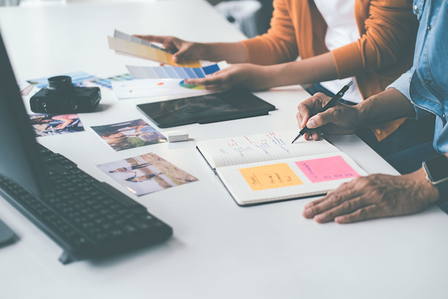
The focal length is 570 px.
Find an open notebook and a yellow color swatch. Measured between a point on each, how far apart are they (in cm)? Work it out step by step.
Open notebook: pixel (277, 166), depth ≈ 80.7 cm
Yellow color swatch: pixel (148, 52), depth ≈ 118.6 cm
Difference in the image plane ≈ 32.2 cm
Depth difference = 118.6 - 80.7 = 37.9 cm
Distance = √(difference in the image plane² + depth difference²) = √(32.2² + 37.9²) = 49.7 cm
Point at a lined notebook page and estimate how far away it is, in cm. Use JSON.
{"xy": [281, 192], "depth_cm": 75.1}
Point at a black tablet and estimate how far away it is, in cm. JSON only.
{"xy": [205, 108], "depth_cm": 103.6}
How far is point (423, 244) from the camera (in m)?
0.684
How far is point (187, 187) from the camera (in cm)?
77.8
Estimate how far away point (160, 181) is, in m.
0.789
